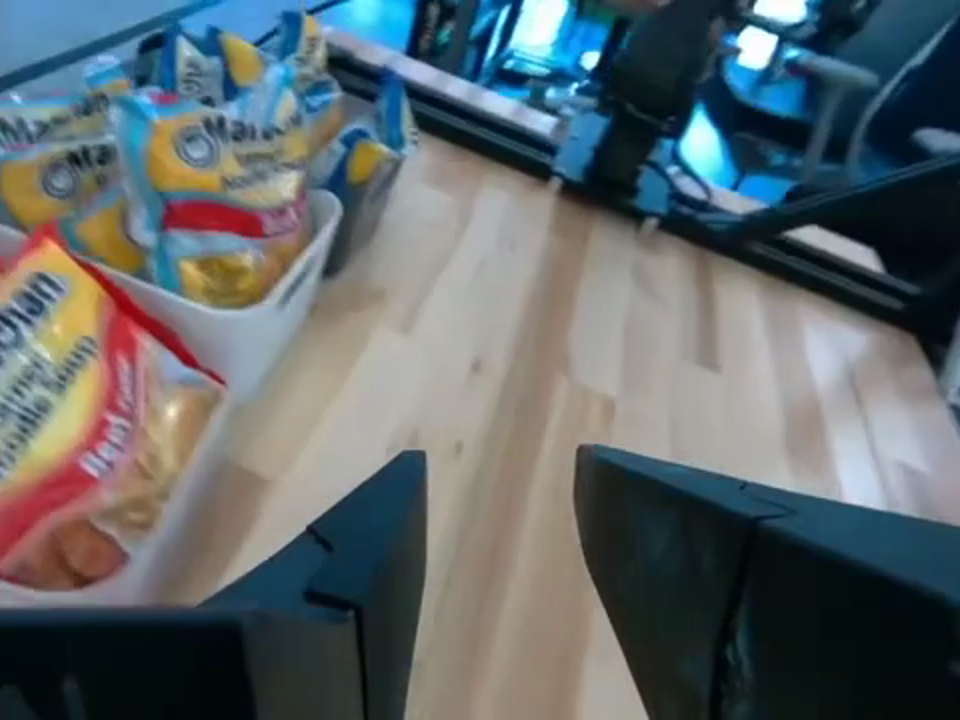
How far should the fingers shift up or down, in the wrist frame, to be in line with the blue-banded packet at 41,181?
3.4cm up
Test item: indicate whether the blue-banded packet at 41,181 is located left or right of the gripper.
left
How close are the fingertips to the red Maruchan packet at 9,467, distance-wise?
18.8cm
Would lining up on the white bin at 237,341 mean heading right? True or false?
false
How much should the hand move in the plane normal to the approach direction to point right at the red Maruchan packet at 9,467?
15.5cm left / 5.0cm down
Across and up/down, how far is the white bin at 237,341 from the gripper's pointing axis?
11.1cm left / 4.1cm down
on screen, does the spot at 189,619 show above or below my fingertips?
below
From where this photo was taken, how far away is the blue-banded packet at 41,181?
31.3cm
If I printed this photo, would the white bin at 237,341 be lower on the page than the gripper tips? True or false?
false
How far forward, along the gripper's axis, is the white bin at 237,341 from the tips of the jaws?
20.7cm
